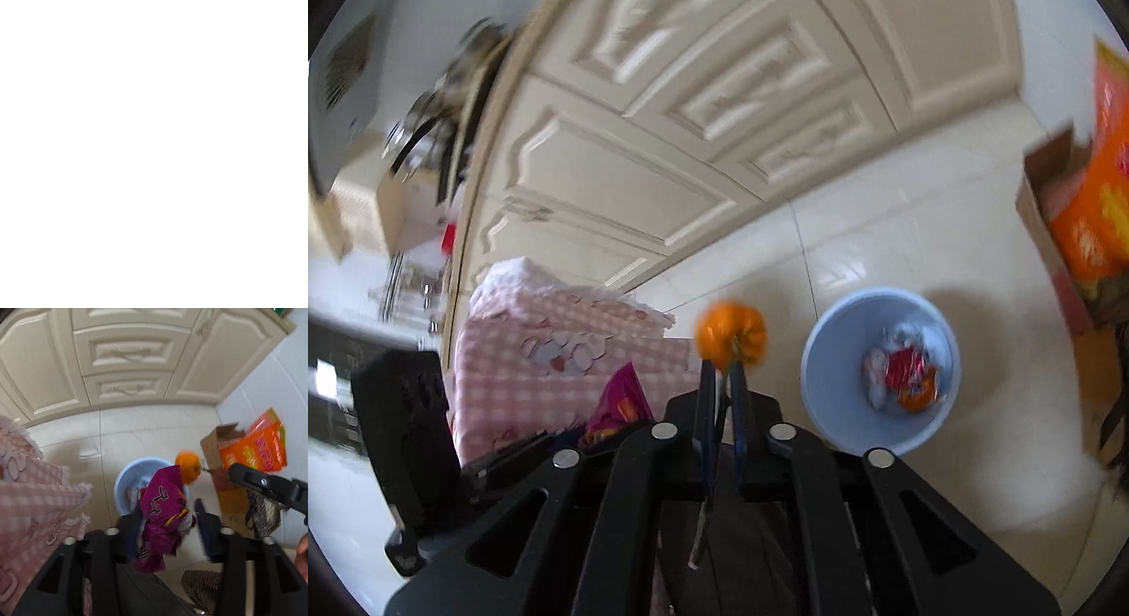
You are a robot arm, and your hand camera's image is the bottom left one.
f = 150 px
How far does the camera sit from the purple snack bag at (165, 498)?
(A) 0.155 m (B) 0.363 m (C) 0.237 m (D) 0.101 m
D

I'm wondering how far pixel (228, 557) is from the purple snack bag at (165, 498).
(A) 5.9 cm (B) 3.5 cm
A

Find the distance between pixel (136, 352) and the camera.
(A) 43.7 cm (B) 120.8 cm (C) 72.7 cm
A

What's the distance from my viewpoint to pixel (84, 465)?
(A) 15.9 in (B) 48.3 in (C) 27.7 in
C

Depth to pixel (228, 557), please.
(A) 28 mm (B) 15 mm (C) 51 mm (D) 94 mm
C

